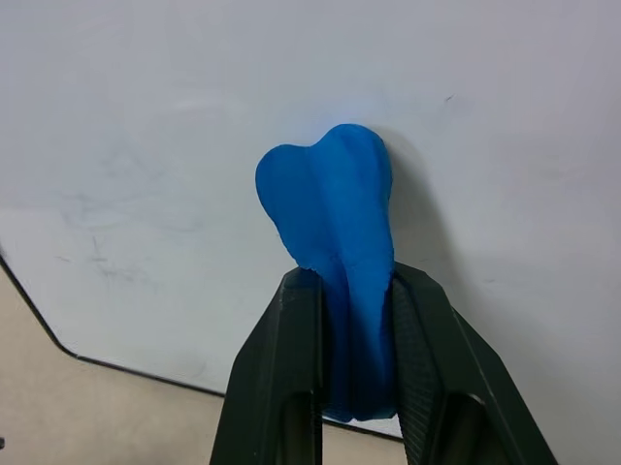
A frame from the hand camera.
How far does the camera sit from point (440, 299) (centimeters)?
7.4 cm
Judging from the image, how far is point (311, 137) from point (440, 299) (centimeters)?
5.6 cm
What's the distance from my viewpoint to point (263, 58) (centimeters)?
9.4 cm
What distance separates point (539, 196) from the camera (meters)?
0.093 m
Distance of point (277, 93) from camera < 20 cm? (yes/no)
yes
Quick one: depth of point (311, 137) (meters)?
0.105 m
